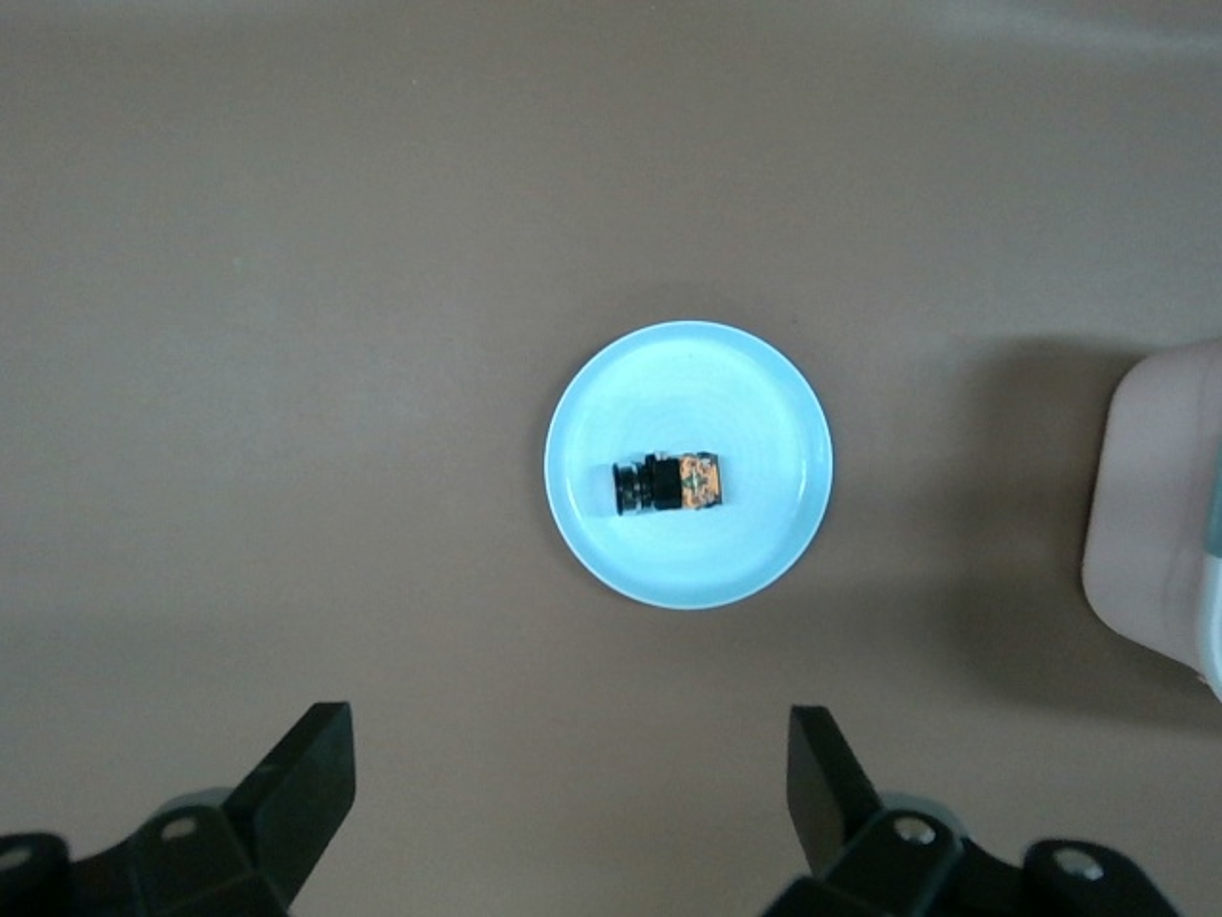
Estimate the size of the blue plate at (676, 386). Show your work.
Physical span ≈ 18.6 cm
Edge pixels: (688, 321), (688, 608)
Span in pixels = 608 - 321 = 287 px
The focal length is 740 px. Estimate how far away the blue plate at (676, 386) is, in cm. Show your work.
Distance from the camera = focal length · physical span / span in pixels = 740 · 18.6 / 287 = 48.0 cm
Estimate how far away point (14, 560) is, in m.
0.485
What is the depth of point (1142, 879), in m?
0.097
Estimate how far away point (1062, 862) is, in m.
0.098
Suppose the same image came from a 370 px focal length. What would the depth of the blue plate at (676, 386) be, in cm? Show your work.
Distance from the camera = focal length · physical span / span in pixels = 370 · 18.6 / 287 = 24.0 cm
